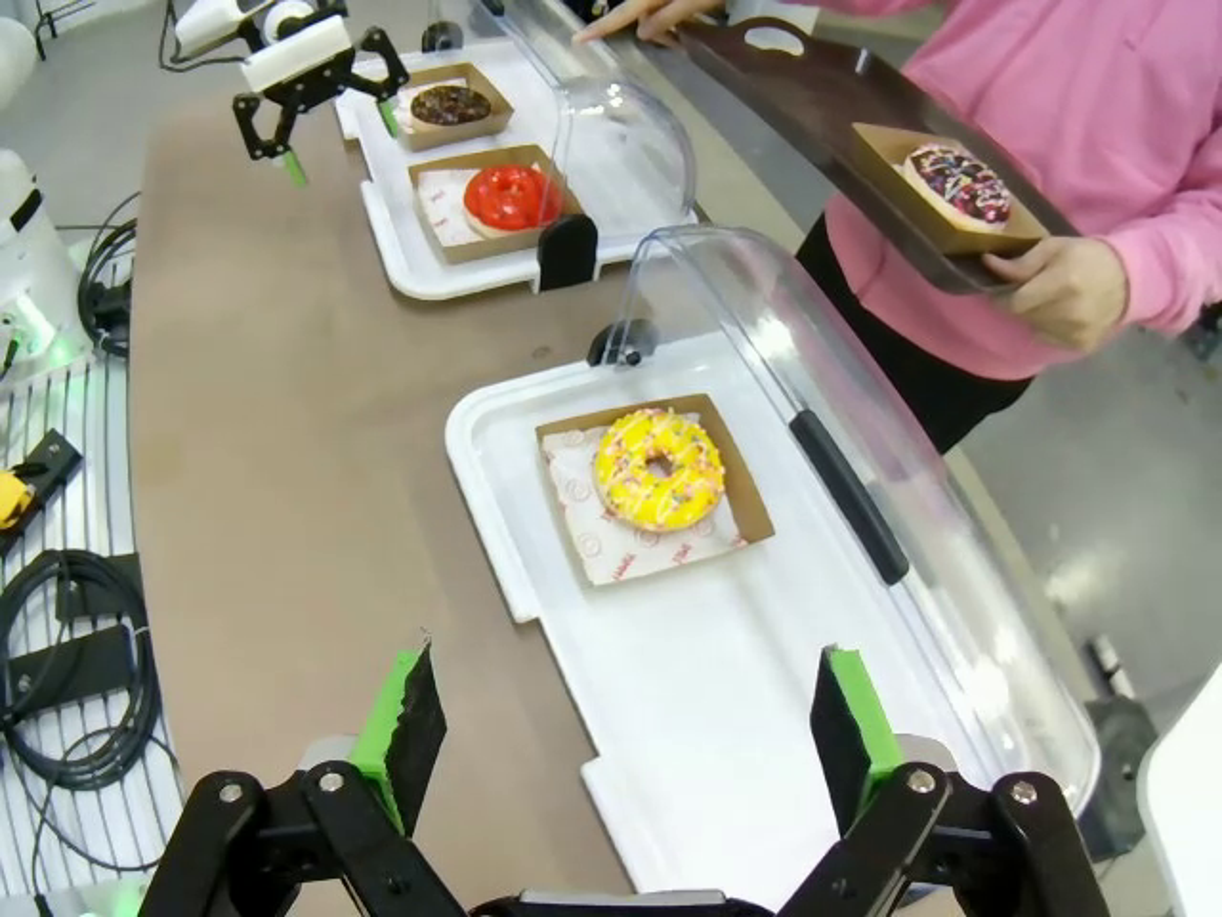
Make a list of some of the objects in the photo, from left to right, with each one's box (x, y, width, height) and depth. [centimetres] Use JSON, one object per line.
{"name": "white plastic tray", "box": [336, 38, 338, 262], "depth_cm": 68.9}
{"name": "cardboard food box", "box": [395, 63, 119, 88], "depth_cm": 67.0}
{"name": "cardboard food box", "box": [409, 145, 173, 119], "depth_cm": 66.8}
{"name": "chocolate frosted donut", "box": [411, 86, 80, 40], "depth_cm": 68.6}
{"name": "clear plastic dome lid", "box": [424, 0, 271, 250], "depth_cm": 62.2}
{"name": "white plastic tray", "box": [447, 332, 555, 577], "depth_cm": 44.7}
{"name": "red frosted donut", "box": [464, 166, 97, 71], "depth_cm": 61.3}
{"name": "cardboard food box", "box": [537, 394, 238, 192], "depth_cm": 48.5}
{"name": "yellow frosted donut", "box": [594, 409, 130, 122], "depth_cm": 49.3}
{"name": "clear plastic dome lid", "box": [603, 227, 497, 585], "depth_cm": 38.3}

